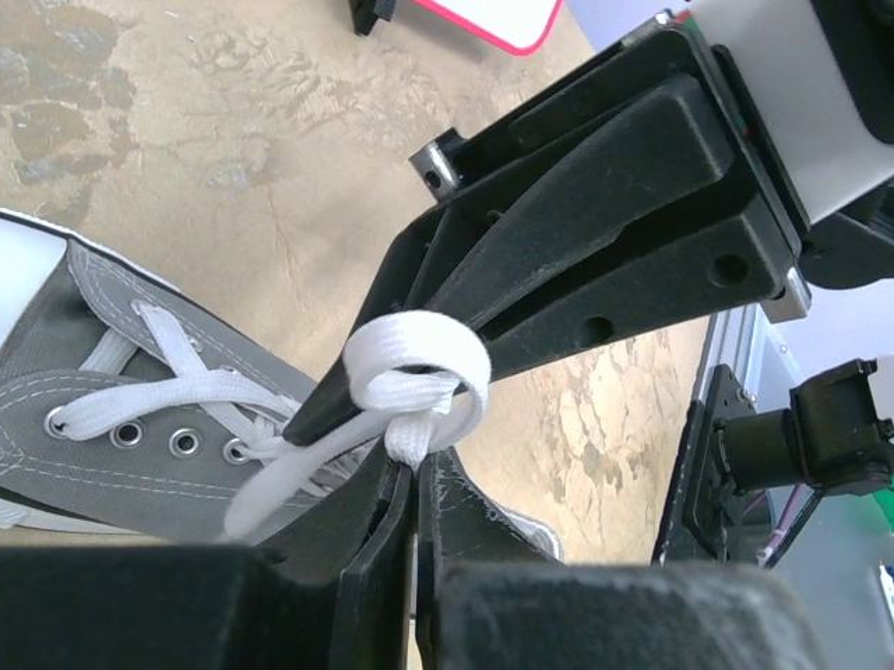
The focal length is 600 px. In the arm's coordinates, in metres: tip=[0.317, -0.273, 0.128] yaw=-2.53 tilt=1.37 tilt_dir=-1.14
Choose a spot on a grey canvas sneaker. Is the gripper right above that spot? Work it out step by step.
Grey canvas sneaker: pixel (69, 405)
Where the gripper would land: (225, 511)
Gap right in the image ≈ -0.067 m
Gap up in the image ≈ 0.011 m
Image right, in the arm's axes = (cos(yaw), sin(yaw)) = (cos(-2.53), sin(-2.53)) = (-0.819, -0.574)
Image up, in the arm's axes = (-sin(yaw), cos(yaw)) = (0.574, -0.819)
Move = gap right × image right + gap up × image up = -0.067 × (-0.819, -0.574) + 0.011 × (0.574, -0.819) = (0.061, 0.029) m
New position = tip + move = (0.317, -0.273) + (0.061, 0.029) = (0.378, -0.244) m
Distance to move = √(0.061² + 0.029²) = 0.068 m
Lined up (within 0.02 m)? 0.068 ≥ 0.02, so no
